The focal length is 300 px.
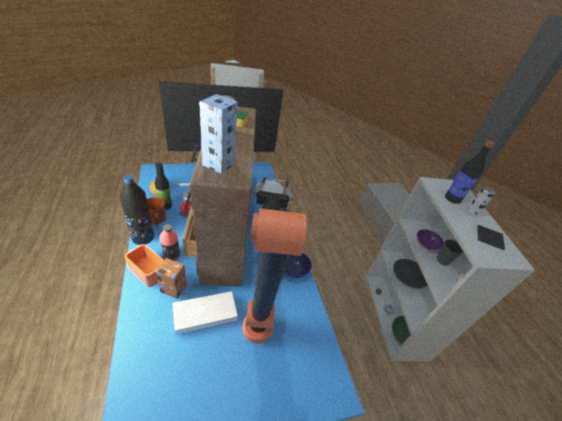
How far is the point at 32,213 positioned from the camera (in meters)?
2.107

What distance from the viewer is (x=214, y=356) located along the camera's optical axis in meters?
0.953

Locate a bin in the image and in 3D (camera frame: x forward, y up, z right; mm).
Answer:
(144,263), at (1167, -205, -528)

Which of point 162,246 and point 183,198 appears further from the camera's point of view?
point 183,198

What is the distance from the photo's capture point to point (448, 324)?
141.0 centimetres

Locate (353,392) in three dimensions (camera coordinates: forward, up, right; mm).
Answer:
(931, -562, 223)

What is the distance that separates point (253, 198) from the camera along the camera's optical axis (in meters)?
1.547

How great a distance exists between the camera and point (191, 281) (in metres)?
1.140

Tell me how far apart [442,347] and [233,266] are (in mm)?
1260

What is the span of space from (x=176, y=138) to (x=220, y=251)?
2.452 ft

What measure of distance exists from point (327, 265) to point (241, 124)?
4.380 feet

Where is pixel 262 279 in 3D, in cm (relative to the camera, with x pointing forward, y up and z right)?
(67.8, -15.5, -4.2)

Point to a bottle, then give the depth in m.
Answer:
[136,212], 1.117 m

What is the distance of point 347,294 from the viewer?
1.970 meters

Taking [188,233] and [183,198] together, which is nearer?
[188,233]

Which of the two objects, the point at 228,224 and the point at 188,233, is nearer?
the point at 228,224

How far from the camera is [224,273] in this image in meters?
1.091

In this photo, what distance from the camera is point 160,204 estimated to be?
1.359 m

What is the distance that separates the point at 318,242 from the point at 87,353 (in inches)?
60.62
